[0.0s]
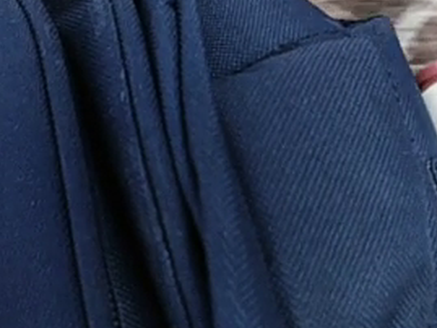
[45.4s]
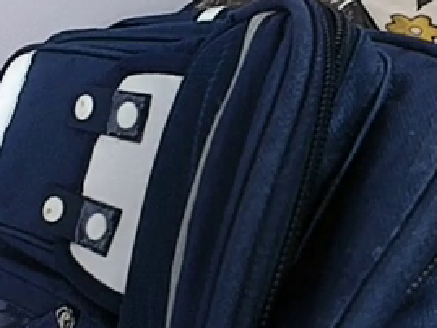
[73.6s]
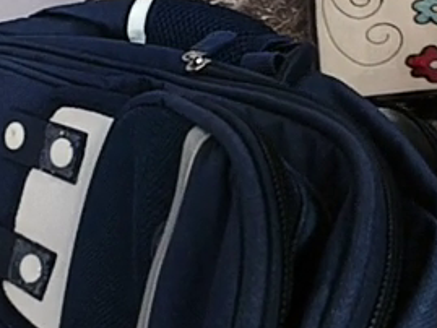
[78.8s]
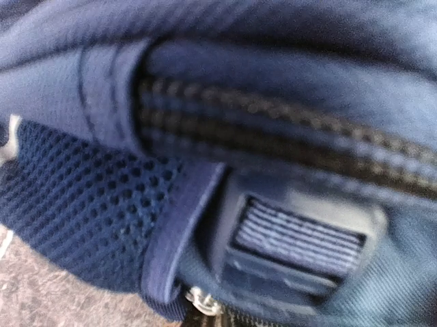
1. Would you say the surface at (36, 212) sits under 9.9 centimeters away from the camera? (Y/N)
Y.
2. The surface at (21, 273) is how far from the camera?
The camera is 10.5 centimeters from the surface at (21, 273).
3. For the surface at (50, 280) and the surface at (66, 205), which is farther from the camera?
That would be the surface at (50, 280).
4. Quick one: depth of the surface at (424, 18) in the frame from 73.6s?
Somewhere near 38.7 centimeters.
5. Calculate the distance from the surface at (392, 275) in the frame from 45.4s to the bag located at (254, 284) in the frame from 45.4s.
I'd say 2.5 centimeters.
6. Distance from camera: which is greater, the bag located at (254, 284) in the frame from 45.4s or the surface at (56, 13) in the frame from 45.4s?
The surface at (56, 13) in the frame from 45.4s is further away.
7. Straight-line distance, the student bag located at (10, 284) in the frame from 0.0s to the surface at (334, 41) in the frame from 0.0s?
It comes to 7.2 centimeters.
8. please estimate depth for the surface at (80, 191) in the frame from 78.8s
Estimated at 6.1 centimeters.
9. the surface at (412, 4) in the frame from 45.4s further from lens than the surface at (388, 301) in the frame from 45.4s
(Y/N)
Y.
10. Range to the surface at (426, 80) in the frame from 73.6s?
Around 35.4 centimeters.
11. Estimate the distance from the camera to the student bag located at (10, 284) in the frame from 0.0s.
9.5 centimeters from the camera.
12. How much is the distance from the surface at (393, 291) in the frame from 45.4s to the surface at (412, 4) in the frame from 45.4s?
It comes to 45.2 centimeters.
